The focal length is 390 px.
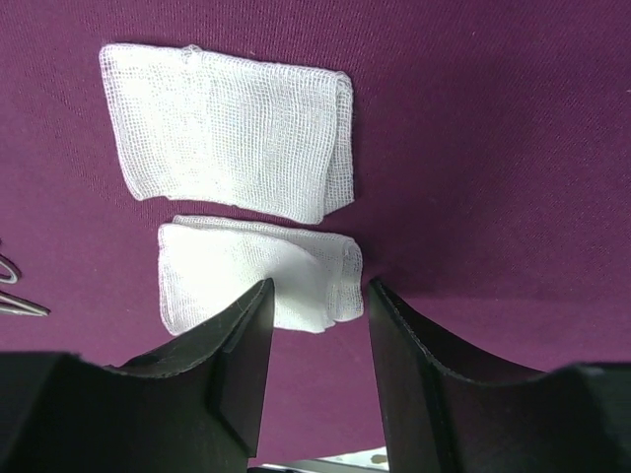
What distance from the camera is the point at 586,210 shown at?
0.10 m

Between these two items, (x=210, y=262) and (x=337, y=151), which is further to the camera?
(x=210, y=262)

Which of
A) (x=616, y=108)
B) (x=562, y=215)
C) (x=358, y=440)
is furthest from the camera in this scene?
(x=358, y=440)

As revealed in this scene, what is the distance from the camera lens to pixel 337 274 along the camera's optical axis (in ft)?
0.46

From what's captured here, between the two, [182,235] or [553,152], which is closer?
[553,152]

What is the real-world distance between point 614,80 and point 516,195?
0.111 feet

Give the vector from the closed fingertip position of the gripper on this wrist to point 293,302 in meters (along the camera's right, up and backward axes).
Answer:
(-0.010, -0.006, -0.004)

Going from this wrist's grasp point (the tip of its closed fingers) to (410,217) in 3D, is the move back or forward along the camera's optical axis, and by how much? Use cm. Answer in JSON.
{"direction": "back", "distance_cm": 3.0}

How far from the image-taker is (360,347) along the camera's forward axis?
6.92 inches

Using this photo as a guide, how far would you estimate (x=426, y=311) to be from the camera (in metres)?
0.15

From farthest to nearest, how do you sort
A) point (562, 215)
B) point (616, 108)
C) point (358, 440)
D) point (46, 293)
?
point (358, 440)
point (46, 293)
point (562, 215)
point (616, 108)

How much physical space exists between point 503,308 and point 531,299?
0.035 ft

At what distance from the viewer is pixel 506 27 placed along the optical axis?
79 millimetres

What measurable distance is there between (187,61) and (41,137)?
0.209 feet

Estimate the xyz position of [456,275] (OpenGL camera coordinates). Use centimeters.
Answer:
(4.6, -1.1, -13.3)

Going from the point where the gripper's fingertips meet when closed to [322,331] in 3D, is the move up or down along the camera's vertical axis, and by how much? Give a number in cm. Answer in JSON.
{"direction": "down", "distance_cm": 2.2}

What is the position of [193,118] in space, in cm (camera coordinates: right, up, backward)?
(-3.6, 3.5, -10.8)

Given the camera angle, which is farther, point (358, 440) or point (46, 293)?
point (358, 440)

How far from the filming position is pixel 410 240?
126 millimetres

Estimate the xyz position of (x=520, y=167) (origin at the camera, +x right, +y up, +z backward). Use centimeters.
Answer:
(5.1, 2.0, -10.0)

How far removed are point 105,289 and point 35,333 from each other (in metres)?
0.10

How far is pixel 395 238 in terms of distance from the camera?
126 mm

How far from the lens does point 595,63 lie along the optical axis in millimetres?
80

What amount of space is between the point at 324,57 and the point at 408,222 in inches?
2.14

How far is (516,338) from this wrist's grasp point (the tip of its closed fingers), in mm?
79

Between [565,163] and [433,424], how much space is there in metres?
0.07

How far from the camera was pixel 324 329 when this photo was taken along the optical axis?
0.17 meters
